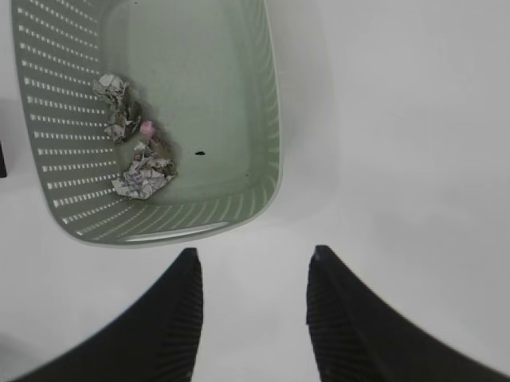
Q1. Determine the axial distance between the fingertips and the basket located at (49, 119). [millimeters] Answer in a sentence.
A1. The gripper's remaining advance to be level with the basket located at (49, 119) is 160 millimetres.

Q2. Could you tell me how far to the left or right the basket located at (49, 119) is from the fingers (millimeters)? Answer in a sentence.
A2. To be in line with the basket located at (49, 119), the fingertips should slide 133 millimetres left.

